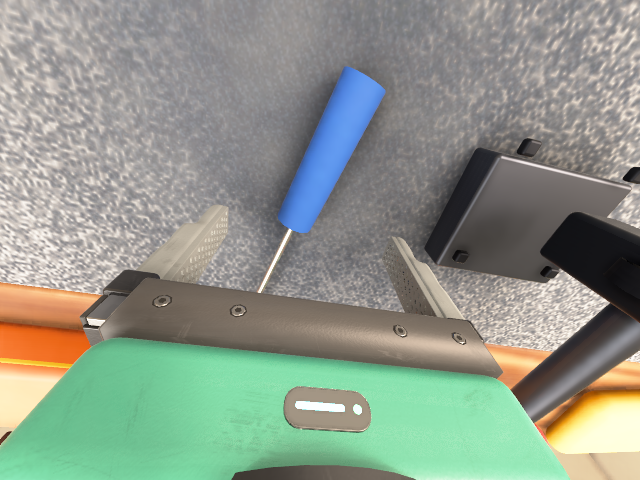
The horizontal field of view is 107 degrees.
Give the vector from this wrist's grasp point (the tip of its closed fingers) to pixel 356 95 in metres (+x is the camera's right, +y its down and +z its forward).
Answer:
(0.025, -0.069, -0.044)

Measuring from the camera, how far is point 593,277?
0.375ft

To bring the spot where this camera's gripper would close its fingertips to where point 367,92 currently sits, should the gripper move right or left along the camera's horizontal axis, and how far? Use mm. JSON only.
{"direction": "right", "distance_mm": 31}

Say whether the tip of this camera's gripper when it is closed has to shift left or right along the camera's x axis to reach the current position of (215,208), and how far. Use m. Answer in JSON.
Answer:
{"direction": "left", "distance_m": 0.057}

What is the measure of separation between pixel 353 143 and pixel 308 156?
2.7 cm

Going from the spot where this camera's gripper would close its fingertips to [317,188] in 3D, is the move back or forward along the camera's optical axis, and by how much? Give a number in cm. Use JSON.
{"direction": "back", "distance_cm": 2.0}

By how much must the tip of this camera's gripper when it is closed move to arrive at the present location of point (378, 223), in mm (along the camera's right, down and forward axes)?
(53, -9, 23)

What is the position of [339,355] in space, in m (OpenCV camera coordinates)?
(0.005, 0.031, 0.064)

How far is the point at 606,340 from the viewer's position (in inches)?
4.37

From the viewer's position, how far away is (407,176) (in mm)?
168

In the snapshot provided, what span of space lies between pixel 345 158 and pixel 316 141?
1.9 centimetres

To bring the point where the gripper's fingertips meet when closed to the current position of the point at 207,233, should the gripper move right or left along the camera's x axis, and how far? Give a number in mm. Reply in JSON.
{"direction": "left", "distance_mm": 51}

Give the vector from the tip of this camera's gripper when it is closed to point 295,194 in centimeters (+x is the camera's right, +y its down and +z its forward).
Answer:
(-0.9, -2.5, -1.5)

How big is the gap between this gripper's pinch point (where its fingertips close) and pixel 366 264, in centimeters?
6.9

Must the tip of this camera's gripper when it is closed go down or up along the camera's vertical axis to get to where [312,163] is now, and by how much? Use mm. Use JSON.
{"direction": "up", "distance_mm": 41}

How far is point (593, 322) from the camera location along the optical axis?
0.384ft

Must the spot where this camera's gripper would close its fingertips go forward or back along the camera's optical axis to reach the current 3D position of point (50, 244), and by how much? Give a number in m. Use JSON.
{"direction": "forward", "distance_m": 0.024}

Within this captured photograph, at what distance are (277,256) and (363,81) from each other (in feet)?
0.407

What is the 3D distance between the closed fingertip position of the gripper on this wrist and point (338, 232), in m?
0.033

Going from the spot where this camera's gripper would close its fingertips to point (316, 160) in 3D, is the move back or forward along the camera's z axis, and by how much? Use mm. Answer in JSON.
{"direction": "back", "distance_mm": 27}
